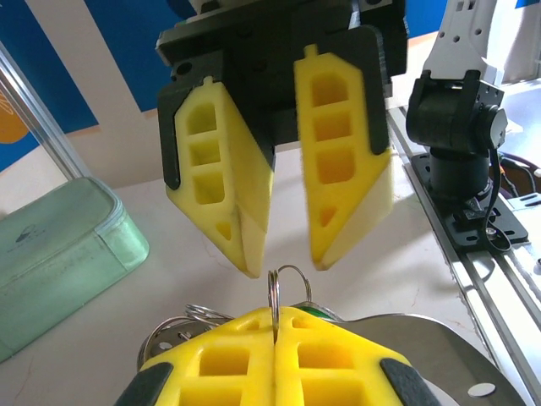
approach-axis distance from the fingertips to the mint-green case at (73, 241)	29.0 centimetres
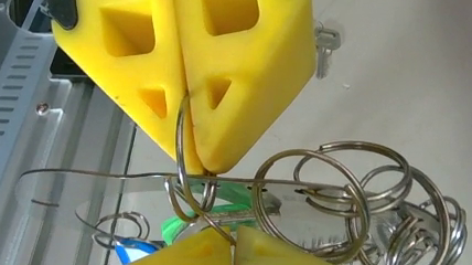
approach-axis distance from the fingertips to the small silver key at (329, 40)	28.8 centimetres
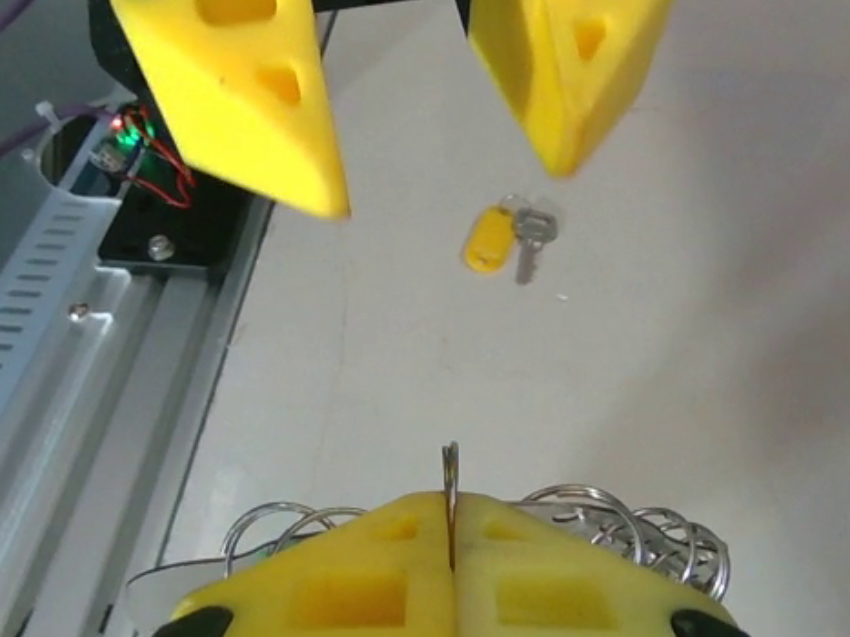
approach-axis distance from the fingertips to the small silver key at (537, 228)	30.0 centimetres
